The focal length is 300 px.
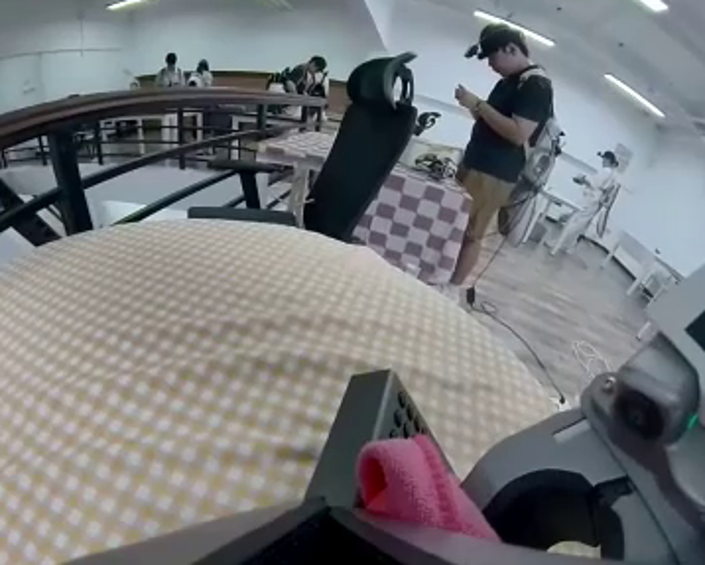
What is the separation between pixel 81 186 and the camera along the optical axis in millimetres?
666

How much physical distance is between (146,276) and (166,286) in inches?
1.81

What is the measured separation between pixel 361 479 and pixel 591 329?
11.097 ft

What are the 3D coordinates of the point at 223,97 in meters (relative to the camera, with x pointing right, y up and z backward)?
(-0.577, 0.900, -1.286)

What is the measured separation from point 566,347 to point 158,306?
8.982 ft

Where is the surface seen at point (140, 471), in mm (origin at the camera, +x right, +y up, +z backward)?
(-177, -148, -176)

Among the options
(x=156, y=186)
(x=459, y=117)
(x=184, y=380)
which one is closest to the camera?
(x=184, y=380)

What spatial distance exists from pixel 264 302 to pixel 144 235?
0.295 metres

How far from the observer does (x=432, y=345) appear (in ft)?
1.294

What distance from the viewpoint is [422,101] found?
5469mm

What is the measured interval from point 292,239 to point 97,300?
336 mm

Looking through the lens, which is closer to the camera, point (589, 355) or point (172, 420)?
point (172, 420)

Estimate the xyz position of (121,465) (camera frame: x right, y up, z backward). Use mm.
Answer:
(-197, -145, -175)

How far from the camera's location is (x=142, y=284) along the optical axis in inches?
14.33

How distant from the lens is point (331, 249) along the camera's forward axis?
1.832ft

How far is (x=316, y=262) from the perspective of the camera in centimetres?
49.6

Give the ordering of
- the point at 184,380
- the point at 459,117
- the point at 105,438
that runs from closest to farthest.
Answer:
the point at 105,438 < the point at 184,380 < the point at 459,117

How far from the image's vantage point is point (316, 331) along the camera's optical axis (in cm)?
35.0

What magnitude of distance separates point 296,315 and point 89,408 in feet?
0.833

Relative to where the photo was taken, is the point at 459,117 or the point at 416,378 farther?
the point at 459,117

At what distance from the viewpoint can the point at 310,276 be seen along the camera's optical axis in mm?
453

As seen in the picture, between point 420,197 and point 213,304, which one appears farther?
point 420,197

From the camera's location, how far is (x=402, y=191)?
1.412 metres
